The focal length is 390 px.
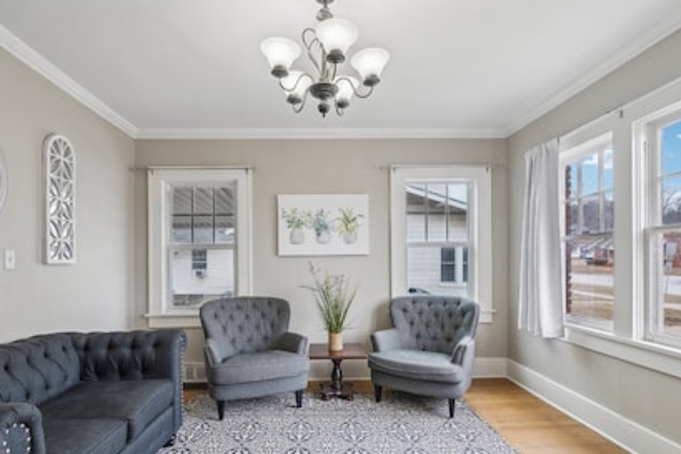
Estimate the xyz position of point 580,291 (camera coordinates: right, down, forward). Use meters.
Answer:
(1.96, 0.56, 3.27)

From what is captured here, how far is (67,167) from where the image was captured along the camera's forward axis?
290cm

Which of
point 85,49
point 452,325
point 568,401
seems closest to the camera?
point 85,49

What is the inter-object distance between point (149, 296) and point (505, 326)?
372cm

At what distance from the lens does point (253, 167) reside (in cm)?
403

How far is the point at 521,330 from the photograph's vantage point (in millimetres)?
3832

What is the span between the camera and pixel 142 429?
2.07 m

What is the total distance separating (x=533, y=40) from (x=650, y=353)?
6.82ft

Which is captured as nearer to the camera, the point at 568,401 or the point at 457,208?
the point at 568,401

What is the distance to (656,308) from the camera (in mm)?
2577

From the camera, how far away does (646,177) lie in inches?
105

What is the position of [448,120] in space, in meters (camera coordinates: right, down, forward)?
(1.05, -1.02, 4.00)

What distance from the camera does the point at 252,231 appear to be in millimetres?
3983

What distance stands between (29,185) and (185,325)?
6.33 feet

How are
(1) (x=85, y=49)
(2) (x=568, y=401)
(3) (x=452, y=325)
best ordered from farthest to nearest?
1. (3) (x=452, y=325)
2. (2) (x=568, y=401)
3. (1) (x=85, y=49)

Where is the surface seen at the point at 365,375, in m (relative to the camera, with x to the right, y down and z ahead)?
(0.25, 1.58, 4.01)

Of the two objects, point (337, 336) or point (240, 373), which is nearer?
point (240, 373)

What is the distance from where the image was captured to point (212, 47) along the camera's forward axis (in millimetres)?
2556

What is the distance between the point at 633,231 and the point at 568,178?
92 cm

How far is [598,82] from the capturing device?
302 cm

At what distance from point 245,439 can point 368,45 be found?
9.07 ft

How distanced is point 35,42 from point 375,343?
332 cm

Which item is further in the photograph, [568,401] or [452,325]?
[452,325]
